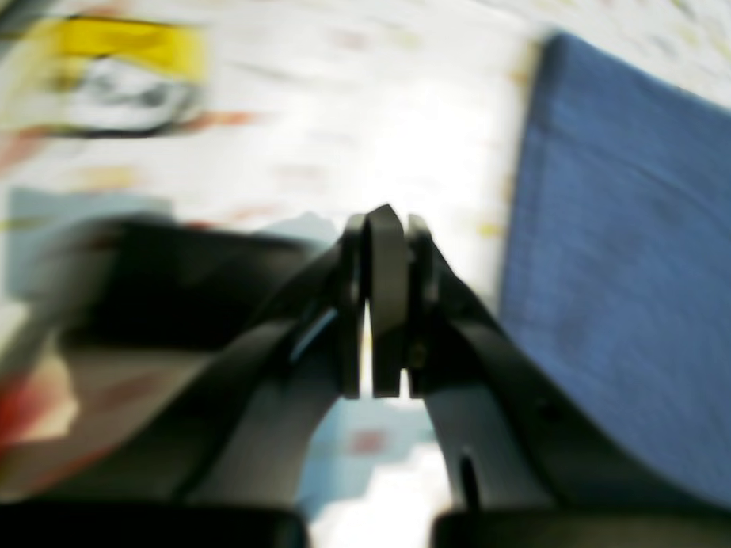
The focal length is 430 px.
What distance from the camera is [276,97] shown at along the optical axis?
0.159 metres

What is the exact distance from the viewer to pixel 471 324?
0.082 meters

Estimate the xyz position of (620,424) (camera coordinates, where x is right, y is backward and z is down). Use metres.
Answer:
(0.095, -0.155, 0.056)

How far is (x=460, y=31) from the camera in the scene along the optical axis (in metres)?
0.191

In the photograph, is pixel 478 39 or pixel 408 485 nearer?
pixel 408 485

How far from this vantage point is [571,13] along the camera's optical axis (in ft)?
0.703

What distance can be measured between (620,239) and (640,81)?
9.5 cm

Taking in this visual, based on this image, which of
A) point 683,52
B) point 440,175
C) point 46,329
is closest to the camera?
point 46,329

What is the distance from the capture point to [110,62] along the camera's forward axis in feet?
0.484

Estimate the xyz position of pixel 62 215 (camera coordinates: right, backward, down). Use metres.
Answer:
(-0.090, -0.131, -0.018)

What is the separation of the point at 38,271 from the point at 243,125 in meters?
0.077

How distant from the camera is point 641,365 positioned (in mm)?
165

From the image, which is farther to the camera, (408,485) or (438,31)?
(438,31)

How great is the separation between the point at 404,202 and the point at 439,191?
16 millimetres

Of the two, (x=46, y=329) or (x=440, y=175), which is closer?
(x=46, y=329)

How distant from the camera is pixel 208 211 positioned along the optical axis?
142mm

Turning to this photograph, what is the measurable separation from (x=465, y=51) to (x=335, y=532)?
7.55 inches

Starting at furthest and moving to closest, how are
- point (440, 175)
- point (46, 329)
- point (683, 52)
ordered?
point (683, 52) → point (440, 175) → point (46, 329)

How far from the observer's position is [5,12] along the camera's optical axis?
0.143m

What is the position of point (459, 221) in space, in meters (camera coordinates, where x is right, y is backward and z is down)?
(0.036, -0.163, -0.020)

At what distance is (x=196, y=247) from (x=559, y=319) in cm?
13.2

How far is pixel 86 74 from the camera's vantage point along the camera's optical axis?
14.4 centimetres

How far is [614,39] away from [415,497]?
0.238 m
